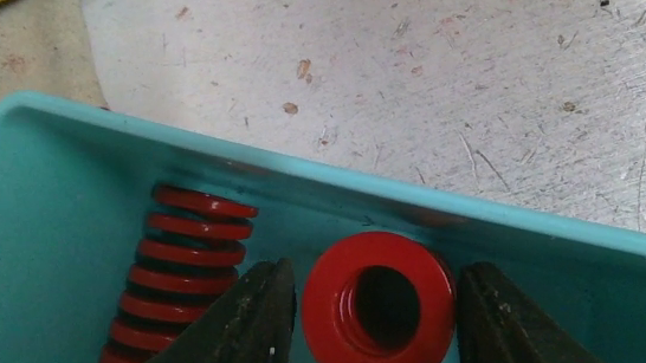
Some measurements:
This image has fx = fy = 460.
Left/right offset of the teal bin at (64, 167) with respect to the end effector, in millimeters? 72 millimeters to the left
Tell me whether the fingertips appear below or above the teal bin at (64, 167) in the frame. below
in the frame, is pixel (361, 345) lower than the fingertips yep
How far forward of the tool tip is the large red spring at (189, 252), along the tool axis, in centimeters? 2.4 centimeters
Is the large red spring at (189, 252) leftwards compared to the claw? yep
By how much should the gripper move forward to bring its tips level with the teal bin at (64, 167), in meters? 0.017 meters
